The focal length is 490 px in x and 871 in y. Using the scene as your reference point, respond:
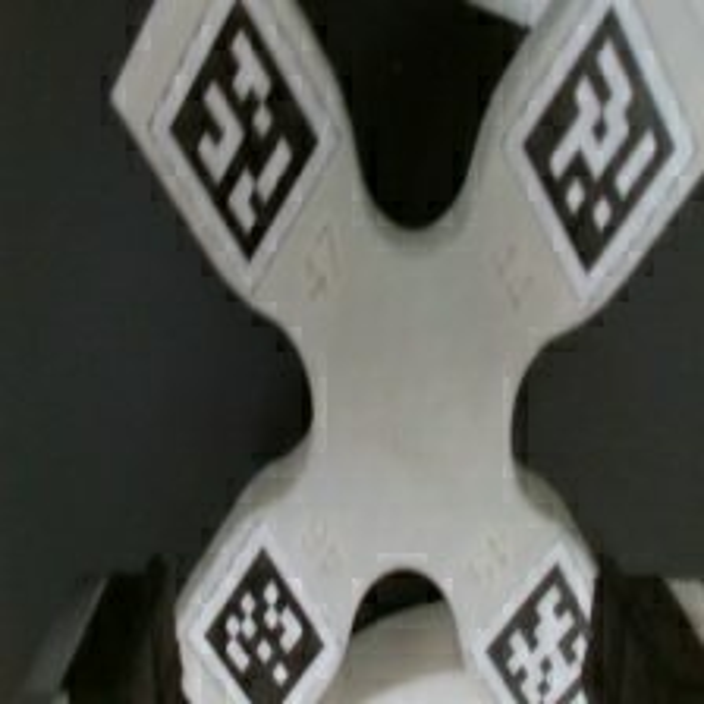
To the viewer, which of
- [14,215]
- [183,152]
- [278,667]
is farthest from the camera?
[14,215]

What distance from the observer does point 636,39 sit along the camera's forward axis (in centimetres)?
8.9

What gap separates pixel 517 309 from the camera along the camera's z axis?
0.097m

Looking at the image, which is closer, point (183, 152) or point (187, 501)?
point (183, 152)

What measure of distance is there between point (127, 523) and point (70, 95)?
7.2 centimetres

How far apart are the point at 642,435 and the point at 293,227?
109 millimetres

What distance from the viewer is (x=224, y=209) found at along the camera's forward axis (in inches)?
3.72

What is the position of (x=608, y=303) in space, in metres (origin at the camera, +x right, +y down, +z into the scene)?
(0.069, -0.007, 0.136)

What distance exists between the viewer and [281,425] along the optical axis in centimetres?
14.7

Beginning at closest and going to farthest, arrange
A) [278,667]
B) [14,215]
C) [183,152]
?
[183,152]
[278,667]
[14,215]

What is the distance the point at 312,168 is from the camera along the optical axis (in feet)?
0.304

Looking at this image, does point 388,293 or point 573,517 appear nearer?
point 388,293

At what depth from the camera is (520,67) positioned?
3.68 inches

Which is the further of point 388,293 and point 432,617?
point 432,617

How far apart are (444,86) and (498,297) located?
1.74 inches

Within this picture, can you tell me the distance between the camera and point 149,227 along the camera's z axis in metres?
0.137

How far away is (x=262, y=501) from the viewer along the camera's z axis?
109 mm

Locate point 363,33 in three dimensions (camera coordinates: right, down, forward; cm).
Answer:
(0.2, -4.4, 12.5)

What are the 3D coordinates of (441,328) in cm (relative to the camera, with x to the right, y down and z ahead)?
(1.7, -0.2, 9.8)

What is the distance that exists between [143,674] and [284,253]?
0.047 m

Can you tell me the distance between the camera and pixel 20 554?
0.158 metres

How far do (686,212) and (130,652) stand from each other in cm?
14.0

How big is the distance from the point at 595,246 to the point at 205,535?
11.8cm
